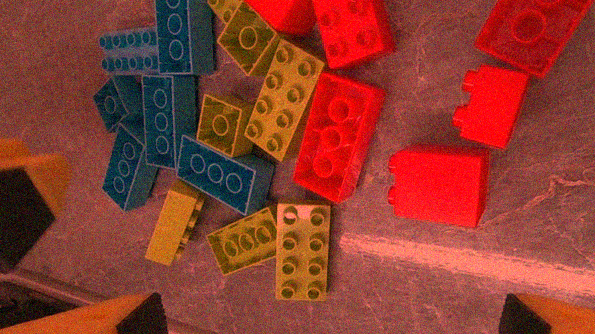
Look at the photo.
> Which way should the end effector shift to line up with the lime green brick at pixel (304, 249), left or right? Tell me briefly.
Left for the lime green brick at pixel (304, 249).
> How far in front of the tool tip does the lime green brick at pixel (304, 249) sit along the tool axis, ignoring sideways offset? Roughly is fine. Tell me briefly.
That'd be 13 centimetres.
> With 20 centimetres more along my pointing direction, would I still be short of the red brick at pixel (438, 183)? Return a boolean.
false
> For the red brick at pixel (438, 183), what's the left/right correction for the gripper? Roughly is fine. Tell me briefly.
Roughly 5 centimetres right.
